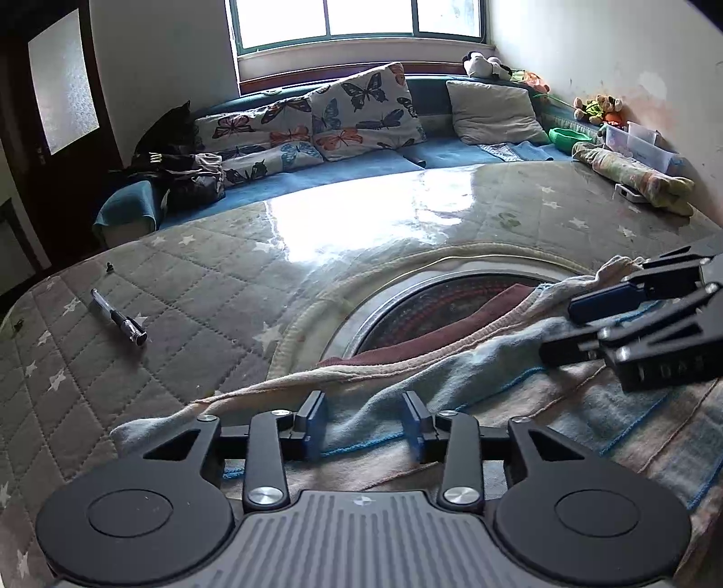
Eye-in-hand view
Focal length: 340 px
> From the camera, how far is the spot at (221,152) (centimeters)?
134.9 centimeters
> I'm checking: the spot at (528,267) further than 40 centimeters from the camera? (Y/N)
N
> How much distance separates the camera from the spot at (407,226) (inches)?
12.2 inches
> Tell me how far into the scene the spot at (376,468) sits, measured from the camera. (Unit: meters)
0.147 meters
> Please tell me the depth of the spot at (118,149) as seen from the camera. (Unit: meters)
1.356 meters
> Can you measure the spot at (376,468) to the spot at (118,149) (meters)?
2.128 meters
